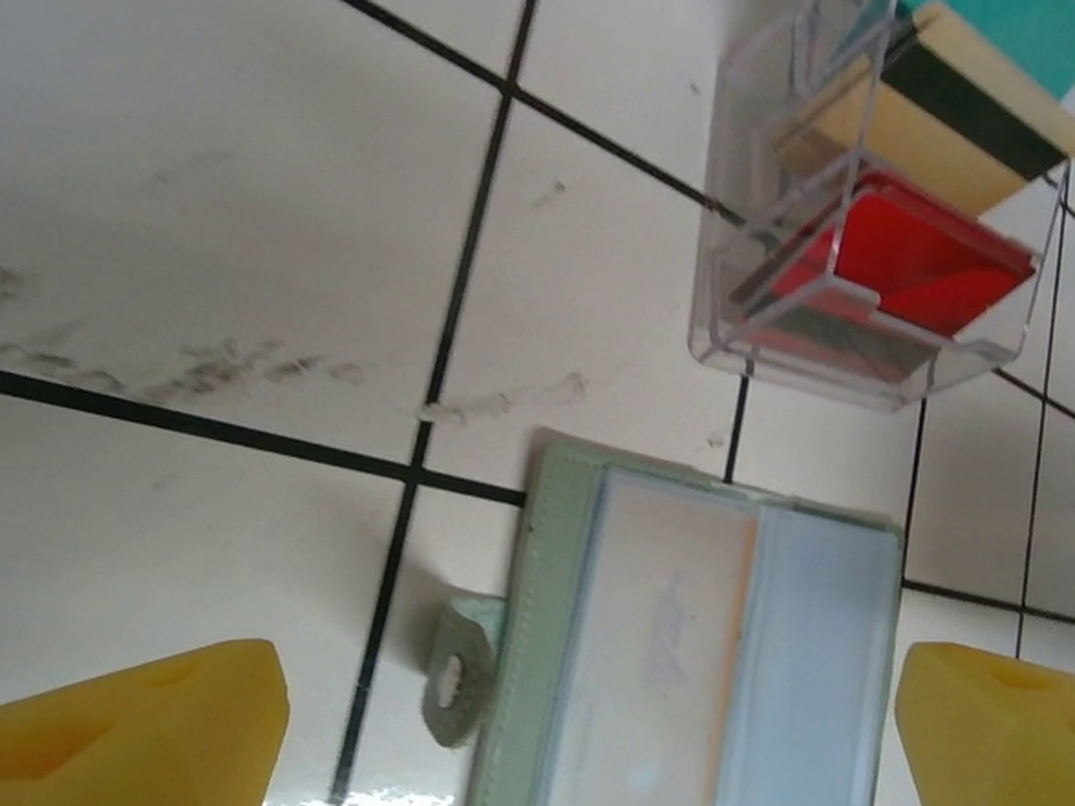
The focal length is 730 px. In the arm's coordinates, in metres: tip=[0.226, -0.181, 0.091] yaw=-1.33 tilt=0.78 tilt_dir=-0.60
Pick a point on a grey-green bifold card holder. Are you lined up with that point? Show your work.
Grey-green bifold card holder: at (681, 682)
Where the gripper would land if lowered vertically: (369, 574)
Error right in the picture ≈ 0.085 m
Error up in the picture ≈ -0.038 m
Picture right, in the arm's axes = (cos(yaw), sin(yaw)) = (cos(-1.33), sin(-1.33)) = (0.238, -0.971)
Picture up, in the arm's axes = (-sin(yaw), cos(yaw)) = (0.971, 0.238)
Move = error right * picture right + error up * picture up = 0.085 * (0.238, -0.971) + (-0.038) * (0.971, 0.238) = (-0.017, -0.092) m
Goal = tip + move = (0.226, -0.181) + (-0.017, -0.092) = (0.209, -0.273) m
Distance to move = sqrt((-0.017)^2 + (-0.092)^2) = 0.094 m
Lined up (within 0.02 m)? 0.094 >= 0.02, so no
